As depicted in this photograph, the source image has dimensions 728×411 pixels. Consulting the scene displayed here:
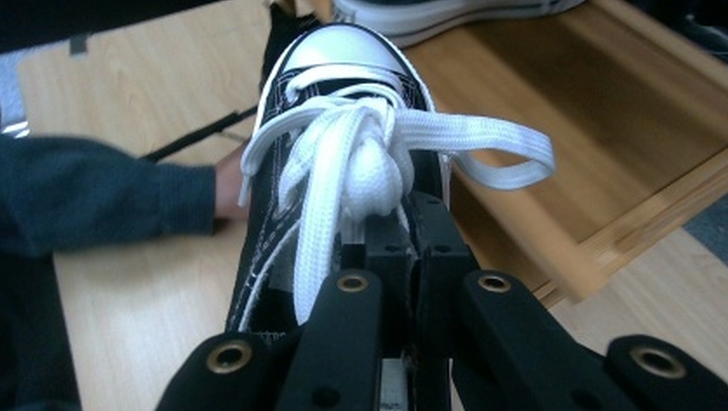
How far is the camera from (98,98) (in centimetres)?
49.4

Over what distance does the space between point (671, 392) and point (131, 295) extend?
0.412 meters

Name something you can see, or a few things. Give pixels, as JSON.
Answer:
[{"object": "lace bow", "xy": [370, 164]}]

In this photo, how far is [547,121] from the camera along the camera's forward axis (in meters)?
0.245

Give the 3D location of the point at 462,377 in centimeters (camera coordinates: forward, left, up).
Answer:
(7.6, -2.0, -3.4)

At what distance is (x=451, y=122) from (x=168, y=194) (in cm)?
29.9

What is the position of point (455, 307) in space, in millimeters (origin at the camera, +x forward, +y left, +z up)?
(77, -19, -21)

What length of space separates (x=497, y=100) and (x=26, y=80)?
0.604 m

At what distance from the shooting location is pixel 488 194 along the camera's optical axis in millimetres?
208

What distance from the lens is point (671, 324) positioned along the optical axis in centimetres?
36.7

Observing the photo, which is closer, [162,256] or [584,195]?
[584,195]

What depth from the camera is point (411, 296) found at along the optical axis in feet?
0.274

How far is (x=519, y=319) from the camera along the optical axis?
62 millimetres

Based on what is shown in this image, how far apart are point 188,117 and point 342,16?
0.309 meters

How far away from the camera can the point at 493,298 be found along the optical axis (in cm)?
6.7

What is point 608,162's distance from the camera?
228 mm

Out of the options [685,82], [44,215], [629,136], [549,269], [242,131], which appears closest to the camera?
[549,269]

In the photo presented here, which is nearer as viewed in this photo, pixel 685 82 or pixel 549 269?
pixel 549 269
